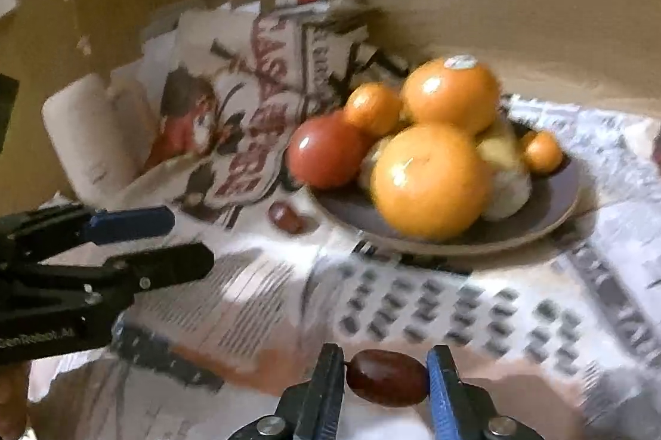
Pick right or left: which way should the plate at x=553, y=201 move to be centred horizontally in this photo?
A. right
B. left
Answer: B. left
Taking the plate at x=553, y=201 as reference, does the orange at x=430, y=185 lie to the right or left of it in the picture?
A. right
B. left
Answer: B. left
Please say whether the orange at x=430, y=185 is too wide for gripper fingers that open to 12 centimeters.
A. No
B. Yes
Answer: A. No
